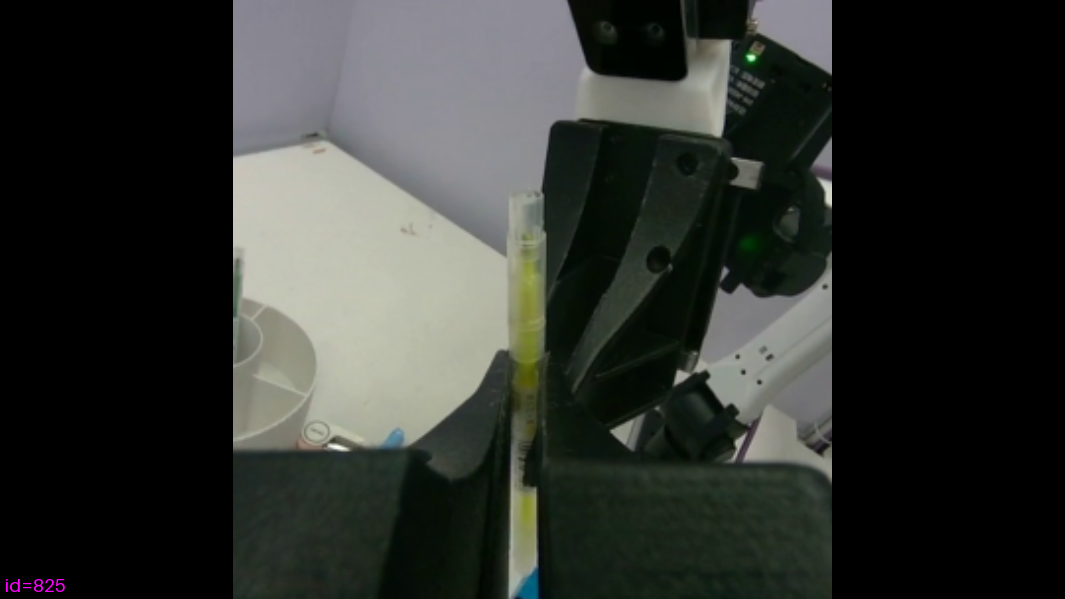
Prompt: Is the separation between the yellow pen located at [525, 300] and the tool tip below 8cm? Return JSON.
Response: {"result": true}

